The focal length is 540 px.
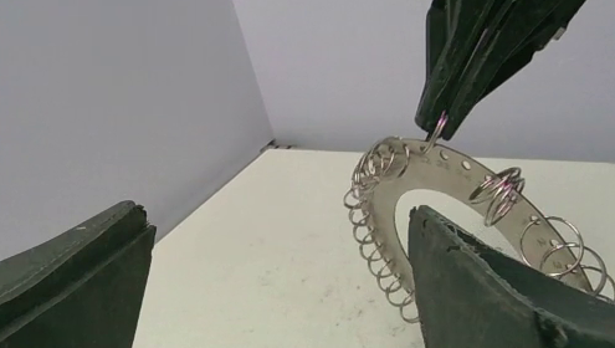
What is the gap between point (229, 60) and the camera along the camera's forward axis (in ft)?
3.223

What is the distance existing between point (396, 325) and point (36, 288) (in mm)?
519

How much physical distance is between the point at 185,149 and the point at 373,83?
0.340 m

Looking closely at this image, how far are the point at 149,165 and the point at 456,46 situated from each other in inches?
27.97

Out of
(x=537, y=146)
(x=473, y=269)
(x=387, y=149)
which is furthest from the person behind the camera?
(x=537, y=146)

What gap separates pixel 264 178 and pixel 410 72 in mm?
307

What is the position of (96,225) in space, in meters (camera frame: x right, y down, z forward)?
(-0.047, 0.011, 0.119)

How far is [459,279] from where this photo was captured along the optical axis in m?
0.102

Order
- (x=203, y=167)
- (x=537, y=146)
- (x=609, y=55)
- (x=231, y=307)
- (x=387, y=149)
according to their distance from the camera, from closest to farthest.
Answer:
(x=387, y=149) < (x=231, y=307) < (x=609, y=55) < (x=537, y=146) < (x=203, y=167)

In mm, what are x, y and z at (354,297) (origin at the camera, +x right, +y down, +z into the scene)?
(53, 140, 619)

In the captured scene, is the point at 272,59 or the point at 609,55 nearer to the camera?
the point at 609,55

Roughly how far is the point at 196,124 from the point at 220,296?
1.165 ft

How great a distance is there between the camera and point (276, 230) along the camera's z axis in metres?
0.788

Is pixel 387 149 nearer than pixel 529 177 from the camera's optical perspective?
Yes

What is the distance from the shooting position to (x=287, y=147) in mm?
1064

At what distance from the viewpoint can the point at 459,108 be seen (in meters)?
0.230

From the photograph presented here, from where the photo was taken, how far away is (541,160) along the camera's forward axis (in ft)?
2.521

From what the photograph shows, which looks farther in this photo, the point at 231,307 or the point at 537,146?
the point at 537,146

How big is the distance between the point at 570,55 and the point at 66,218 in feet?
2.404

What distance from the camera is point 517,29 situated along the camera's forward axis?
22.0 cm

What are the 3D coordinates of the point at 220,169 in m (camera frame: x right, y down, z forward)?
(-0.161, -0.009, 0.990)

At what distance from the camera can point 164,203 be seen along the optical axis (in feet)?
2.929

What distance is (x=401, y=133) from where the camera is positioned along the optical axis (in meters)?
0.940
